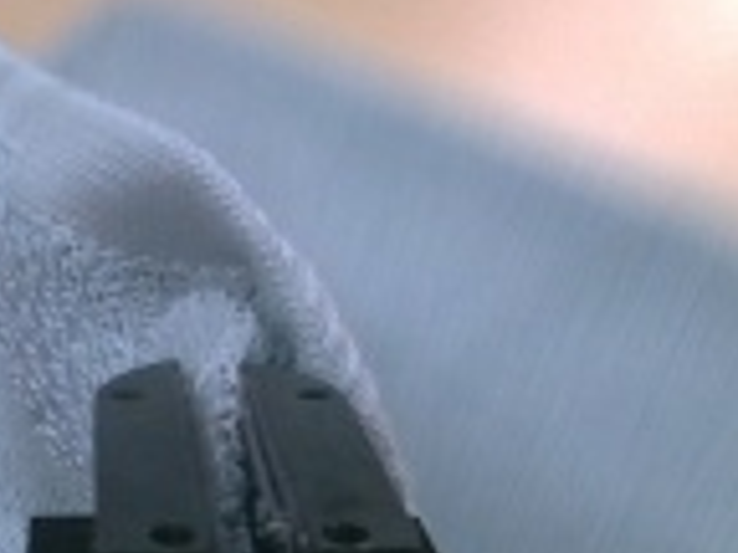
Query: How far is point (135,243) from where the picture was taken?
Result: Somewhere near 5.1 inches.
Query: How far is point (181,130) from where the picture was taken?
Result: Somewhere near 16.5 inches.
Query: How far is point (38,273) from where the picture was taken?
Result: Somewhere near 5.1 inches.
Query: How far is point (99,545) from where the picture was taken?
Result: Somewhere near 2.9 inches.
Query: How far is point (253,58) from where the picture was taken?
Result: Somewhere near 18.1 inches.
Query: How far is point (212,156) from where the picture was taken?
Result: Somewhere near 16.0 inches.
